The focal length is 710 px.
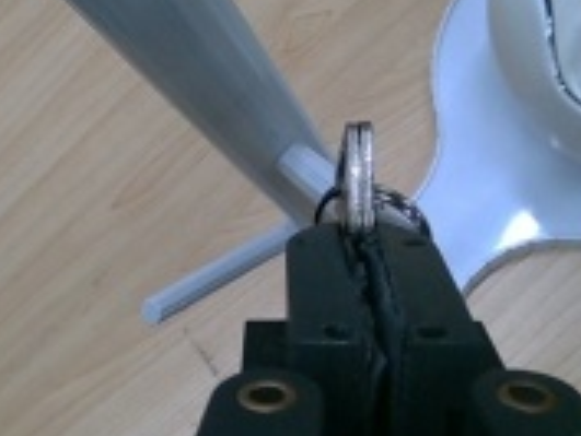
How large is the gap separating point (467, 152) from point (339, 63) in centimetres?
8.4

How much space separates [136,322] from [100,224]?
5.8cm

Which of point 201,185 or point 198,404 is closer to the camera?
point 198,404

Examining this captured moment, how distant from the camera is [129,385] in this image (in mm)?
347

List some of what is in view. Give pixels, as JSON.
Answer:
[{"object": "small silver ring", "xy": [359, 158]}, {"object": "thin peg", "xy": [221, 280]}]

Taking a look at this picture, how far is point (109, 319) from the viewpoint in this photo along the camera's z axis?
359 mm

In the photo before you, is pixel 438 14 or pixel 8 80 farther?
pixel 8 80

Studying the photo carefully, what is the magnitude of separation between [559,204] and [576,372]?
0.236ft

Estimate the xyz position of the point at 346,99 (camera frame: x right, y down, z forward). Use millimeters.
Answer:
(28, -59, 360)

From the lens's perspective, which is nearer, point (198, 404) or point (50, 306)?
point (198, 404)

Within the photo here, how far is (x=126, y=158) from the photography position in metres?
0.382

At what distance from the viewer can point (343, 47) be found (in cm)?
36.8

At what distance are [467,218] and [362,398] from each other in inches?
9.96

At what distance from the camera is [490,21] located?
0.274 m

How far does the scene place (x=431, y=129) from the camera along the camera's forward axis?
34.5 centimetres

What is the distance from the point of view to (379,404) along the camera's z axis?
0.268 feet

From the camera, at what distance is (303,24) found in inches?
14.87

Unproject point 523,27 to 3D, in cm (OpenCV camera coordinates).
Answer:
(8.0, -6.5, 24.7)
